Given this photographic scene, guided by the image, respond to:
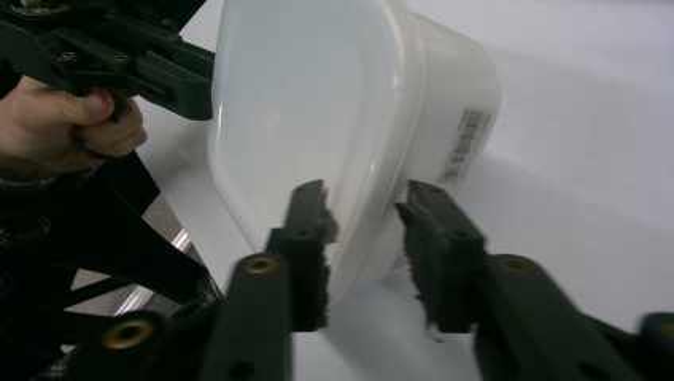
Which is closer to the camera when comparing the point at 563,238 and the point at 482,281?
the point at 482,281

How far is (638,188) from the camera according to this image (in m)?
0.133

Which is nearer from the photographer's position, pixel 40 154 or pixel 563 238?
pixel 563 238

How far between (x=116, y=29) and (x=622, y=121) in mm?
259

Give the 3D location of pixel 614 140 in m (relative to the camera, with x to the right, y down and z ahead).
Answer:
(0.117, -0.021, 0.144)

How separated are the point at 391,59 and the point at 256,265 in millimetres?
73

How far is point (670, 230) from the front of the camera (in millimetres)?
123

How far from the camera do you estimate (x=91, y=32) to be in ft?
0.623

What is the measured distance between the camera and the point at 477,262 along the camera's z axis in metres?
0.070

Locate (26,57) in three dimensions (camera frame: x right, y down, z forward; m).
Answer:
(-0.153, -0.066, 0.169)

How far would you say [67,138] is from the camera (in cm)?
21.9

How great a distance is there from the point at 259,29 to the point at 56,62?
3.94 inches

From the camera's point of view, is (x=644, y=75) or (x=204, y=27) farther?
(x=204, y=27)

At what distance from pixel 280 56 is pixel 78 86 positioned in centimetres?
10.5

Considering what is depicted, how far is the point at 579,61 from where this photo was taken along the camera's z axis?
165mm

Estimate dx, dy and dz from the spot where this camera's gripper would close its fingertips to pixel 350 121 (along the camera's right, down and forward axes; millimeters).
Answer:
(-4, -32, 5)

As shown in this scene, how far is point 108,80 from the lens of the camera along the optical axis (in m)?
0.165

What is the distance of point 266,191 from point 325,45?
2.51 inches

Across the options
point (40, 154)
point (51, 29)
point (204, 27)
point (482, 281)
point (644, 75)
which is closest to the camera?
point (482, 281)

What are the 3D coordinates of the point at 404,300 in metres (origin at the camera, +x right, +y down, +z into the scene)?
(0.033, 0.052, 0.164)

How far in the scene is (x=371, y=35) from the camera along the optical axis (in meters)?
0.109

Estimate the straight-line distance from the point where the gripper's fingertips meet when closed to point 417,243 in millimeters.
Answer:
29

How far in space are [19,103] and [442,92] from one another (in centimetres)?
22.2

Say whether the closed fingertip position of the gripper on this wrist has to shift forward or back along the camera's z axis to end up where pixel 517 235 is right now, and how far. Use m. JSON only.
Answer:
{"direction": "forward", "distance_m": 0.036}

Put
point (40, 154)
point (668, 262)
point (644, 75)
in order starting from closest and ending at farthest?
point (668, 262) → point (644, 75) → point (40, 154)

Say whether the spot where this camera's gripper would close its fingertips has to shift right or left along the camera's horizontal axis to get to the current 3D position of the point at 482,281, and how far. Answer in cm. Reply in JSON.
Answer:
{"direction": "right", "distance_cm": 2.0}

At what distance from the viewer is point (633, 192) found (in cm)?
13.3
